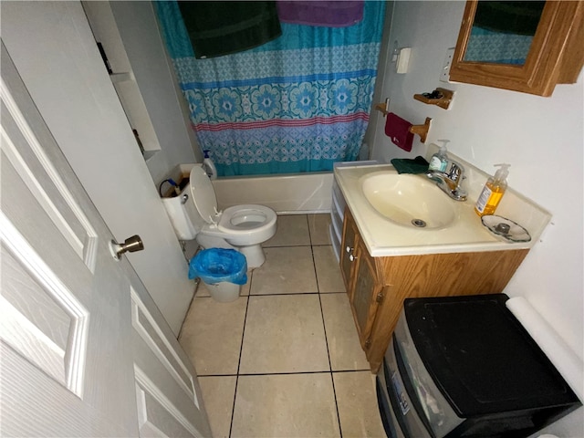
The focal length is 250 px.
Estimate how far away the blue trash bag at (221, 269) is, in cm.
162.7
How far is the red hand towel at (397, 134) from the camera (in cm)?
156.5
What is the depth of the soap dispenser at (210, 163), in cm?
217.2
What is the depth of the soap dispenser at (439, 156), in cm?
120.6
